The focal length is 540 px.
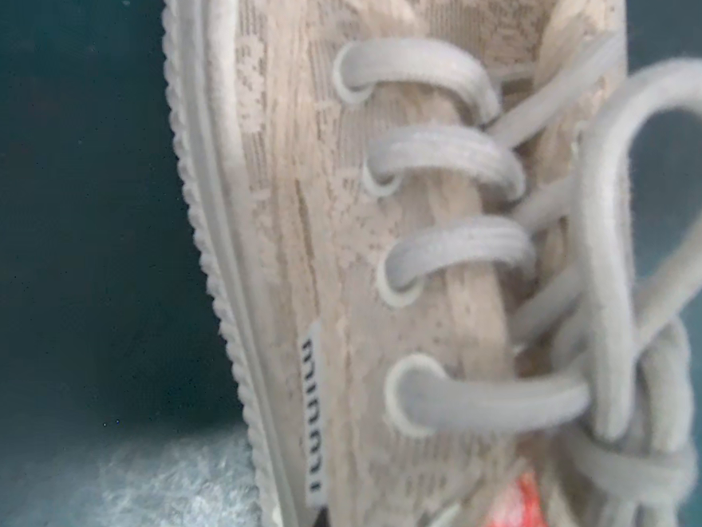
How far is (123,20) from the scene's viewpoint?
0.402 feet

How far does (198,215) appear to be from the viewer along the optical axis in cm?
11.4

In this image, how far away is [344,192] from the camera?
3.66 inches

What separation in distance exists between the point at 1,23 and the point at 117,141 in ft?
0.103

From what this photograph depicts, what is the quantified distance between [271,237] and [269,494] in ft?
0.189

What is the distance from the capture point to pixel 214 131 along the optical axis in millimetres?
105

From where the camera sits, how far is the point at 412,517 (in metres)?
0.074

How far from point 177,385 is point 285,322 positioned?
0.044 meters

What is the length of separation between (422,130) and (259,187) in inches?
1.31

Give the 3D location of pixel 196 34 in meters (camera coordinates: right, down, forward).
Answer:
(-0.030, -0.042, 0.105)

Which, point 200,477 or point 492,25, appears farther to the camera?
point 200,477

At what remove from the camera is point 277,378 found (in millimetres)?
110

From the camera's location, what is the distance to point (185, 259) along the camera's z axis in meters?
0.131

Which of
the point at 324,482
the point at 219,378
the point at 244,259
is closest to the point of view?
the point at 324,482

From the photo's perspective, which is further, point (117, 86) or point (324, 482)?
point (117, 86)

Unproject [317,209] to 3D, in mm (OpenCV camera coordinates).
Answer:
(-6, -9, 95)

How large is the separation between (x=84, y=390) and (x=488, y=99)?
0.108m

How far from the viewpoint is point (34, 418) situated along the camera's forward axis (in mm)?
128

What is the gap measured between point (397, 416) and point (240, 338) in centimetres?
4.7

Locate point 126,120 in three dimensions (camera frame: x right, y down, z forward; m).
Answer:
(-0.051, -0.031, 0.125)

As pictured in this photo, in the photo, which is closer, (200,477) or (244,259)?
(244,259)

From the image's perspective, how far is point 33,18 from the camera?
119mm

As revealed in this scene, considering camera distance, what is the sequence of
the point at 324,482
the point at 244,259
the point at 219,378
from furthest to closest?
the point at 219,378
the point at 244,259
the point at 324,482
